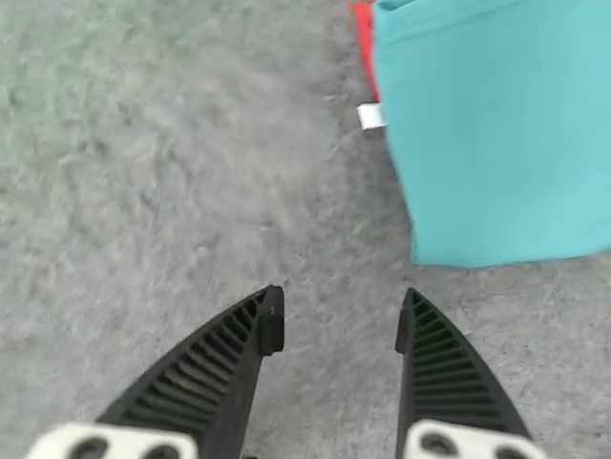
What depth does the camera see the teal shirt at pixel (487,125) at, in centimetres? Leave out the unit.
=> 23.6
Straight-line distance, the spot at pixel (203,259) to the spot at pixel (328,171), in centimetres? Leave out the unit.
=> 9.7
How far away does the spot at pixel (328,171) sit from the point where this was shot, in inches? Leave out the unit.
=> 10.8
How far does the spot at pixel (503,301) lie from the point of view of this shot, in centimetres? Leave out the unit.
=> 29.0
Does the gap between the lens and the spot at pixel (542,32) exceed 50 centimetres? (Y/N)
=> N
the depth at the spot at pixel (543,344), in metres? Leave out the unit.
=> 0.294
